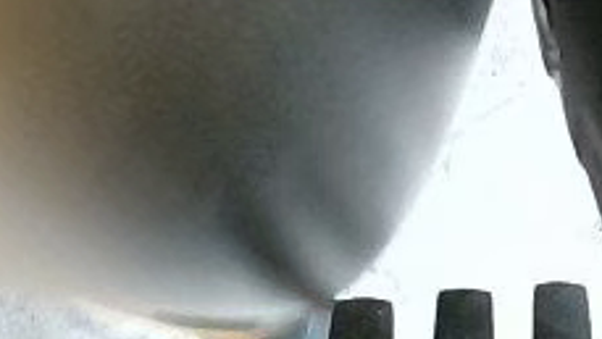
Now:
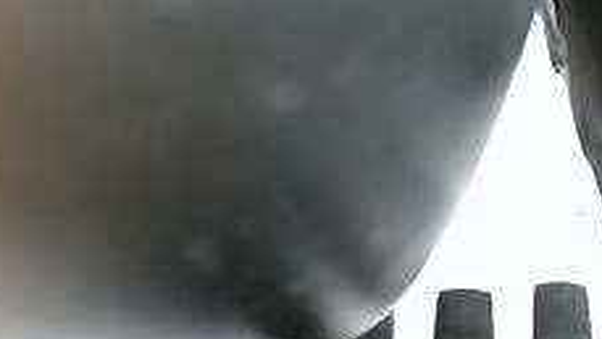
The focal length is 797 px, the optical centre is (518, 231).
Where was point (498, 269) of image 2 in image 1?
[506, 270]
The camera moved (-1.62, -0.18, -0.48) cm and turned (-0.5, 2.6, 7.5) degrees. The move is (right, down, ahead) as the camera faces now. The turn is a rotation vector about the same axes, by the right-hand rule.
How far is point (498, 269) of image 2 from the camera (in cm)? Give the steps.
In image 1: (506, 270)
Lens distortion: small
Corrected for the turn = (506, 270) rotated by (0.5, -2.6, -7.5) degrees = (475, 267)
Parallax in x = 475 - 498 = -23 px
Pixels from centre = 475 - 518 = -43 px
Depth = (focal length * move right - pixels from centre * move ahead) / parallax = (797 * (-1.62) - (-43) * (-0.48)) / (-23) = (-1291.14 - 20.64) / (-23) = -1311.78 / (-23) = 57.0 cm
